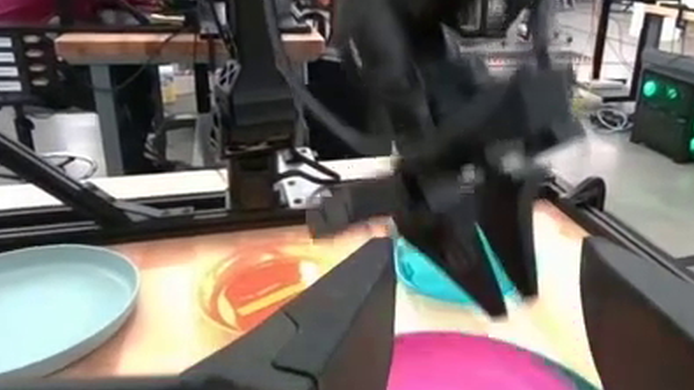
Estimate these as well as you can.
Looking at this photo, what's the depth of the surface at 677,39? A rough figure will do.
344cm
How far is the surface at 420,125 from where the picture was taken? A rough figure will do.
28cm
Tell me how far into the scene the surface at 638,267 sits, measured from the camera. A rough figure will do.
8cm
Need depth of the surface at 146,53 from the camera. A rough figure will do.
170cm
depth from camera for the surface at 39,253
A rough figure will do.
56cm
The surface at 642,202 is how far from the camera? A rough figure will do.
258cm
